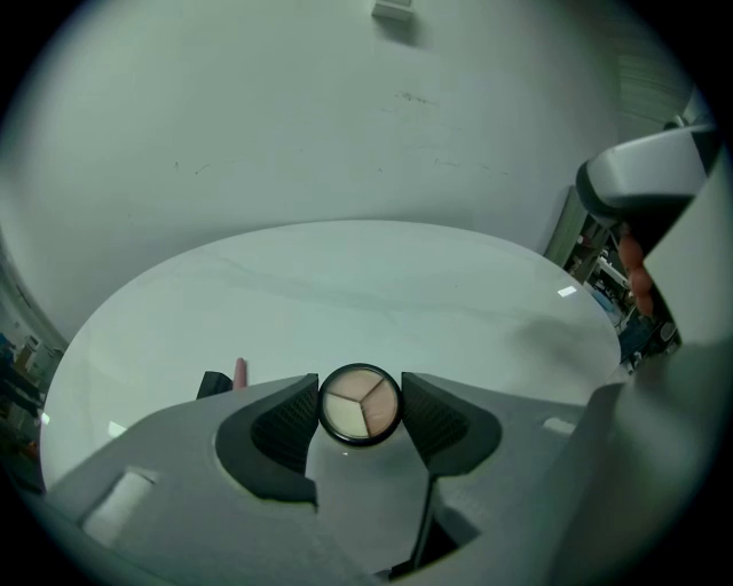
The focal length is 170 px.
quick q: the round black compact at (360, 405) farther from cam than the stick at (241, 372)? nope
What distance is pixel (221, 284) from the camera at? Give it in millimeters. 220 millimeters
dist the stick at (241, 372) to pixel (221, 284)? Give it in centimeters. 17.4 centimeters
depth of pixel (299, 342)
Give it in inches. 6.2 inches
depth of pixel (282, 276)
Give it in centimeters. 23.9 centimeters
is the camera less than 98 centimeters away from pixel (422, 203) yep
